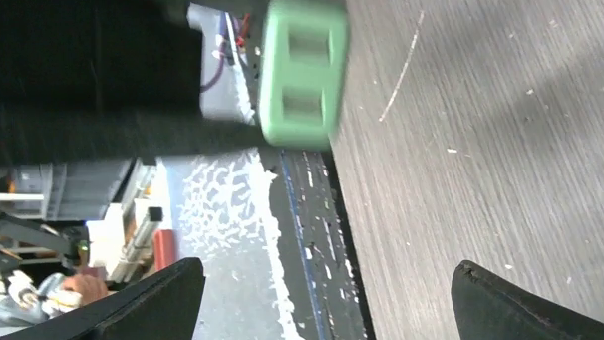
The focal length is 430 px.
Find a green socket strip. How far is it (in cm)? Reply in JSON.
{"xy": [307, 23], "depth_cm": 13.8}
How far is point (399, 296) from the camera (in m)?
0.31
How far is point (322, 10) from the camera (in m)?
0.14
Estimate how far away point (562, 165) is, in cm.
21.3
